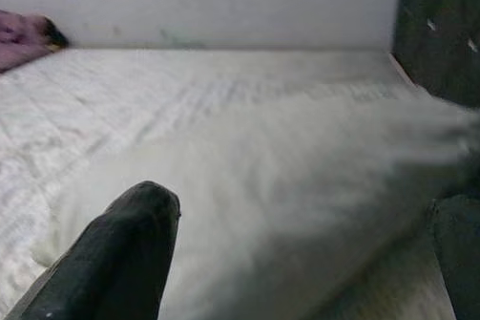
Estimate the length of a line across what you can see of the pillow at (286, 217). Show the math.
Actual size: about 25.9 cm
Opposite edges: (204, 120), (343, 284)
Size in pixels = sqrt((343 - 204)^2 + (284 - 120)^2) = 215 px
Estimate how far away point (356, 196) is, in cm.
40.6
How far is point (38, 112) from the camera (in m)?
0.953
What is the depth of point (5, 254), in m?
0.521
